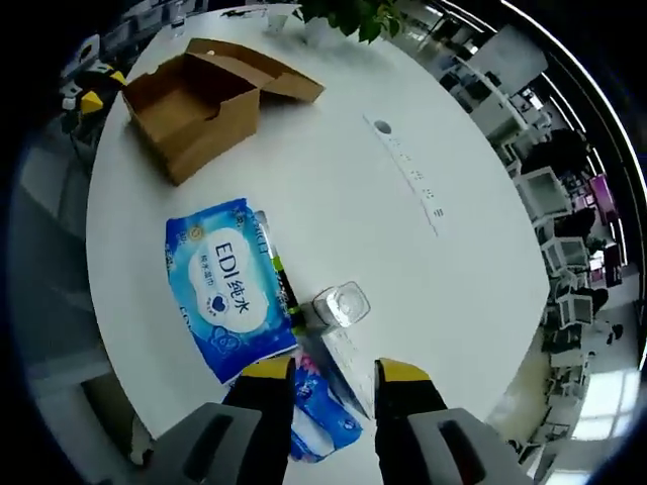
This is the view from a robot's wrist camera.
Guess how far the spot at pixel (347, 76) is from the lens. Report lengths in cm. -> 40.3 centimetres
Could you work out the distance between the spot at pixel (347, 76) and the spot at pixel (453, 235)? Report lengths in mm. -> 475 millimetres
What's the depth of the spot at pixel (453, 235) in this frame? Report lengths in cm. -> 36.1 centimetres
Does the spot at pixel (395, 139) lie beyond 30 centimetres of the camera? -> Yes
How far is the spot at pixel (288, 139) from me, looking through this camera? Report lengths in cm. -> 29.9 centimetres
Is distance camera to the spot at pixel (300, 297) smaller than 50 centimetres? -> Yes
